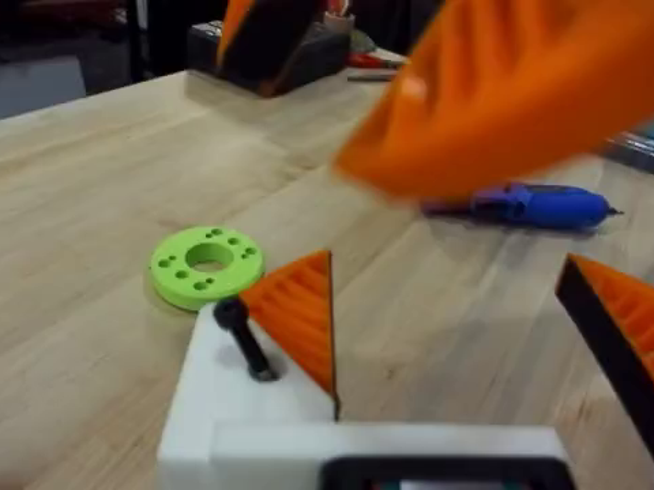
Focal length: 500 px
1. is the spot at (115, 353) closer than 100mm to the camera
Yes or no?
No.
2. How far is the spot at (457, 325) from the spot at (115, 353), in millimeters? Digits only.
260
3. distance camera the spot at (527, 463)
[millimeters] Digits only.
96
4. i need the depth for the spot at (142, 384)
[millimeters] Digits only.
323
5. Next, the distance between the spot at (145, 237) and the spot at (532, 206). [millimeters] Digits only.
385
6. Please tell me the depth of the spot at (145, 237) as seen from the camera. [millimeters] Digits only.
441
